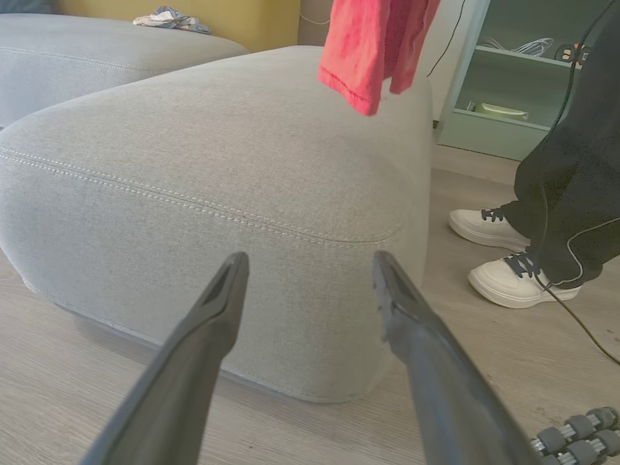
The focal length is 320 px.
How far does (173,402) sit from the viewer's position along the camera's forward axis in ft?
0.209

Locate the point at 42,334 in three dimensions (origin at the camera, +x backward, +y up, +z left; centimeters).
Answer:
(-54.4, -17.5, 45.8)

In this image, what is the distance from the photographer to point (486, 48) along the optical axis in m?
1.244

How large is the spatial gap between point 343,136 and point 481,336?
0.511 metres

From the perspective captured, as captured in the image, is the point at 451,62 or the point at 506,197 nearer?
the point at 506,197

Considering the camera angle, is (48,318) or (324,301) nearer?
(324,301)

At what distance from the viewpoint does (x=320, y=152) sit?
351 mm

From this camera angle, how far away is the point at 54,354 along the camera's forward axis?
0.517 metres

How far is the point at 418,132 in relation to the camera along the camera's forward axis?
0.509 meters

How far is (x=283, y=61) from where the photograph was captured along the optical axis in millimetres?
739

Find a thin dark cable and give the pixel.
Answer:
(619, 362)

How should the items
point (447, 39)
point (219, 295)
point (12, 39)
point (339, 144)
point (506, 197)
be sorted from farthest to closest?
point (447, 39) → point (506, 197) → point (12, 39) → point (339, 144) → point (219, 295)

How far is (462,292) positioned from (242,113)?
0.621 meters

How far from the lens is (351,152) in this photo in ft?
1.190

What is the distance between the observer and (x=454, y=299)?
71.3cm

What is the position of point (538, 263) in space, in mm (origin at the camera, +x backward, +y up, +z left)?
(-691, -71, -513)

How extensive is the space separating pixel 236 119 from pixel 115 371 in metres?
0.436

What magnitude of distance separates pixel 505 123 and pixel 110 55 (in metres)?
1.498
